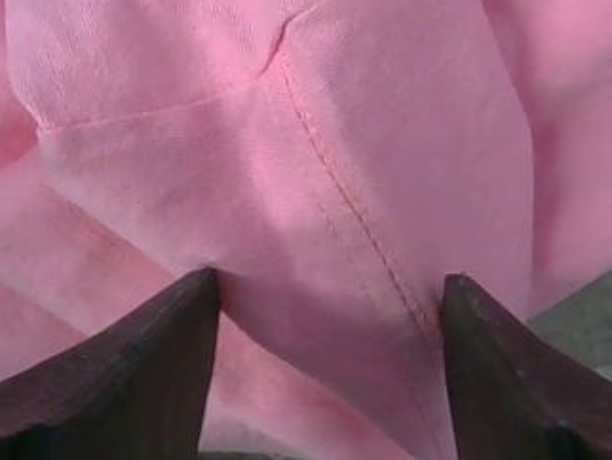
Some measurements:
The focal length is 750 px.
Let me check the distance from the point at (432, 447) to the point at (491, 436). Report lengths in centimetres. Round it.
7 centimetres
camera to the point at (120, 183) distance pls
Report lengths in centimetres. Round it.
Roughly 14 centimetres.
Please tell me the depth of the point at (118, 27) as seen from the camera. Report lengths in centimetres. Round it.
15 centimetres, roughly.
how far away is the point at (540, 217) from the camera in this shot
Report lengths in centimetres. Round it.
Close to 17 centimetres.
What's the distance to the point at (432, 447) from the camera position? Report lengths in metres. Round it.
I'd estimate 0.16 metres.
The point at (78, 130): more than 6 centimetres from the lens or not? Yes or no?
Yes.
